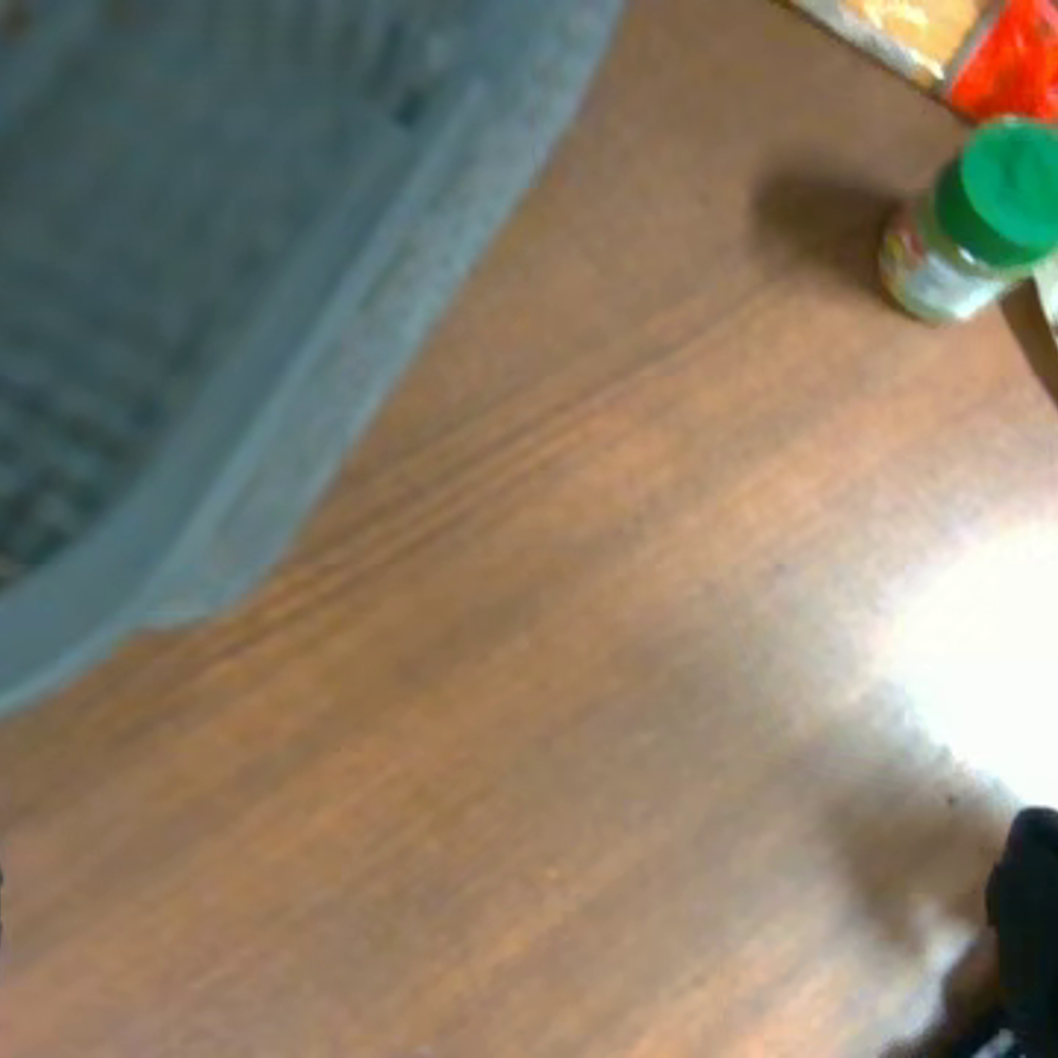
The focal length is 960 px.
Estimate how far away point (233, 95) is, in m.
0.456
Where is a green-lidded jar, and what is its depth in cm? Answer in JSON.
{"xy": [1009, 204], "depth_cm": 42.6}
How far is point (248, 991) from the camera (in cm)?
39.6
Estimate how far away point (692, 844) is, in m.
0.431
